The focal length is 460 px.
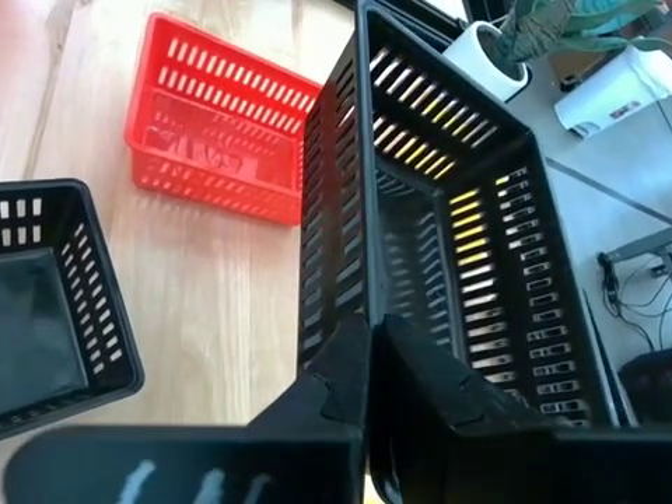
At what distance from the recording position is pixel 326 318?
0.393 ft

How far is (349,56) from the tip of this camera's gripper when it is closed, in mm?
97

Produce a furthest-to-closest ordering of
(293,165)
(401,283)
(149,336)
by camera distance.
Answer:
(293,165)
(149,336)
(401,283)

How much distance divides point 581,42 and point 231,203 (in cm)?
42.1

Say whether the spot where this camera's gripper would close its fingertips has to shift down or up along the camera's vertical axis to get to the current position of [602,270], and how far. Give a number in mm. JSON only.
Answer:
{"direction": "down", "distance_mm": 80}

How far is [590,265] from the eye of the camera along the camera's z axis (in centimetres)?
237.8

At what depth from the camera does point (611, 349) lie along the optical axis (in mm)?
2132

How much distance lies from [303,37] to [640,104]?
2999mm

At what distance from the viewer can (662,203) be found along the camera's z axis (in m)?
3.404

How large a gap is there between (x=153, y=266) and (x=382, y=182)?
160 millimetres

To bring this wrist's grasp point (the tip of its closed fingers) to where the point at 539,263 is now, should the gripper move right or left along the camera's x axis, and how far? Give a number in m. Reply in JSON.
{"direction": "right", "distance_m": 0.073}

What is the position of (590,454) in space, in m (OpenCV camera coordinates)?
(0.020, 0.016, 0.035)

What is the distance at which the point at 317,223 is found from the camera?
144mm

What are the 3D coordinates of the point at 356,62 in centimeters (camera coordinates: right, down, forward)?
(0.7, -6.2, 14.8)

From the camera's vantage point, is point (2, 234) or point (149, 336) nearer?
point (2, 234)

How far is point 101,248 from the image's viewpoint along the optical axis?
21.5cm

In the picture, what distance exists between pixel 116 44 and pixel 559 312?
0.343 m

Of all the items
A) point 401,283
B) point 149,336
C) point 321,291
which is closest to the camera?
point 321,291

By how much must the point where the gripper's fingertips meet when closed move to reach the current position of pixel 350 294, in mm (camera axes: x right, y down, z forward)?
(-5, -9, 1)

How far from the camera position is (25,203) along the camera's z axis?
8.49 inches

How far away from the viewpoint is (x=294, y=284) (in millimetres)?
334

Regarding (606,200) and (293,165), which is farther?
(606,200)

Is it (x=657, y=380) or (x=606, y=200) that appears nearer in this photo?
(x=657, y=380)

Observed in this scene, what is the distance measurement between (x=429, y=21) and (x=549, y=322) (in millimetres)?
545

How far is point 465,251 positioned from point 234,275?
16.5 cm

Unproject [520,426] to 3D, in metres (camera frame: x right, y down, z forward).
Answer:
(0.023, 0.022, 0.057)

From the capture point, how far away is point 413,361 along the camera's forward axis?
7.8 centimetres
